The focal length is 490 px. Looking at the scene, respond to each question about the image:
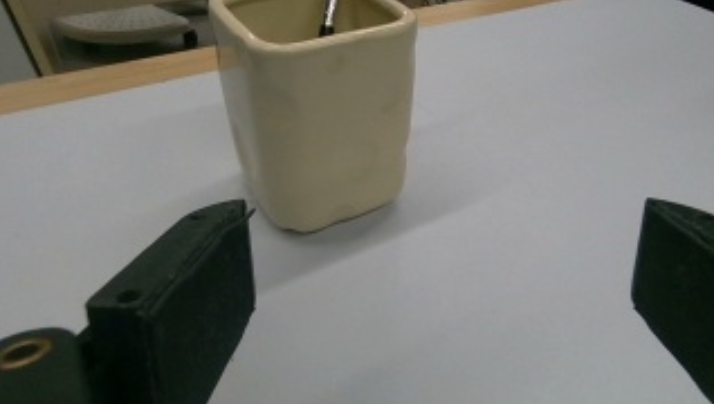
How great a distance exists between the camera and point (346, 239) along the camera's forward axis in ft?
0.856

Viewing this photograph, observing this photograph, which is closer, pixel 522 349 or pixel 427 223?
pixel 522 349

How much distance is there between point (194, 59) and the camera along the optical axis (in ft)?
1.529

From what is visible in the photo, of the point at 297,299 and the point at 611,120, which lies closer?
the point at 297,299

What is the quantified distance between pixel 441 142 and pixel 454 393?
181mm

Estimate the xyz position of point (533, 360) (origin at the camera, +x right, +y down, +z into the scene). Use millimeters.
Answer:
(76, 68, 205)

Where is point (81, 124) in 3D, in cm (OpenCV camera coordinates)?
(-18.6, -5.3, 34.1)

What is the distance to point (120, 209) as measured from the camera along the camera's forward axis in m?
0.278

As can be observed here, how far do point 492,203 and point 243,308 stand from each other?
0.712 feet

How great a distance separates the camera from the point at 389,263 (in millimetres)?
247

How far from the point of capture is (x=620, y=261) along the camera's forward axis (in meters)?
0.247

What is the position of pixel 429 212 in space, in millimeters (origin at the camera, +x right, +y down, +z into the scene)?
(42, 6, 276)

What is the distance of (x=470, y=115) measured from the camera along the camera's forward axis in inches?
14.09

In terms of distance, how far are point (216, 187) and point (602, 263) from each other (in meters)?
0.220

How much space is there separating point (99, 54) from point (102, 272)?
175.3 centimetres

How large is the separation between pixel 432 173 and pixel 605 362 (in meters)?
0.146

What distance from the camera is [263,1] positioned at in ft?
0.814

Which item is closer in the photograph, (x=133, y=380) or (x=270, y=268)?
(x=133, y=380)

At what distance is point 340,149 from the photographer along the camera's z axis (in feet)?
0.752

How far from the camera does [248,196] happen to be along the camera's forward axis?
288 mm

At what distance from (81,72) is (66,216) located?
224 millimetres

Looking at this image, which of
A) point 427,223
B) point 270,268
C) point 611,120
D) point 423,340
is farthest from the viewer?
point 611,120

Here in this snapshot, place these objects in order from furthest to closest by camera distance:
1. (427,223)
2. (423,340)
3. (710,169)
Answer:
(710,169), (427,223), (423,340)
